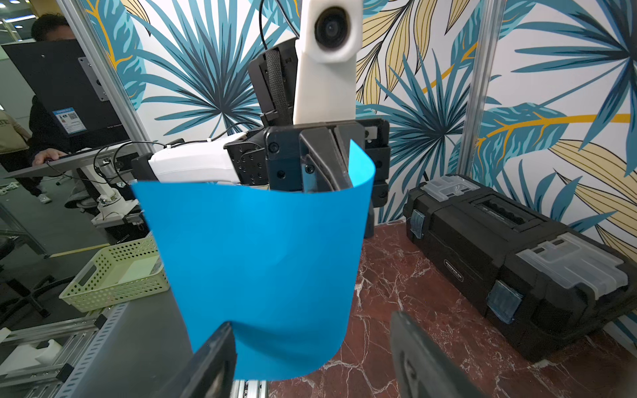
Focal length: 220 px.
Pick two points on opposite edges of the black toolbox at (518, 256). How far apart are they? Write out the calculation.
Real span ~ 24.5 cm
Edge pixels: (487, 319), (540, 214)
Span in pixels = sqrt((540 - 487)**2 + (319 - 214)**2) = 118 px
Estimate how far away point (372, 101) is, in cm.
67.6
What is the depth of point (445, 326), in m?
0.52
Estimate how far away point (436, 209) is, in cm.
58.2
